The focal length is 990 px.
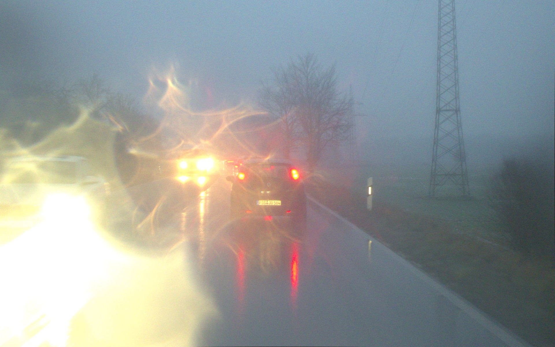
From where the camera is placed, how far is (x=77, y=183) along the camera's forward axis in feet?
55.6

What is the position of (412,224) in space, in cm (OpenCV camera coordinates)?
(284, 111, 2050)

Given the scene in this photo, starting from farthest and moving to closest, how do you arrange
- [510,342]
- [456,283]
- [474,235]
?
[474,235] > [456,283] > [510,342]

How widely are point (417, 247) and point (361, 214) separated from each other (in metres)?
8.71

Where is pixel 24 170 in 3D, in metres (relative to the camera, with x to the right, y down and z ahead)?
(-4.21, 0.01, 16.60)

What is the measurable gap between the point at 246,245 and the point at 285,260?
862mm

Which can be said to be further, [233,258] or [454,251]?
[233,258]

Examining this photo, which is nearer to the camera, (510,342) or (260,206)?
(510,342)

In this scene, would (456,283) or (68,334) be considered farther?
(456,283)

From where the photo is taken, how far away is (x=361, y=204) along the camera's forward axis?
81.2ft

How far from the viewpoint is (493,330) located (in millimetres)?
8788

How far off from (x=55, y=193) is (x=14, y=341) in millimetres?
8873

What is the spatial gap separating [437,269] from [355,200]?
11.3 meters

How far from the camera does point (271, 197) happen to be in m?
20.5

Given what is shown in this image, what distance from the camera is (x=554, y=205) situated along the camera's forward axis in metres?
20.6

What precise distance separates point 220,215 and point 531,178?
21.2ft

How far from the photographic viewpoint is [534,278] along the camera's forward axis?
12.2m

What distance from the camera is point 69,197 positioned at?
1682 centimetres

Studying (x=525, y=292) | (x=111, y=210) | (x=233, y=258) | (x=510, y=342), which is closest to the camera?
(x=510, y=342)

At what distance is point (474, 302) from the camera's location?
35.4 ft

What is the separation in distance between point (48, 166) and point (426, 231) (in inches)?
289

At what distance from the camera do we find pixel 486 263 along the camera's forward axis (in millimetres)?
13451

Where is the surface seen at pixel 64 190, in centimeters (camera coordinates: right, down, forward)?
(-361, 35, 1691)
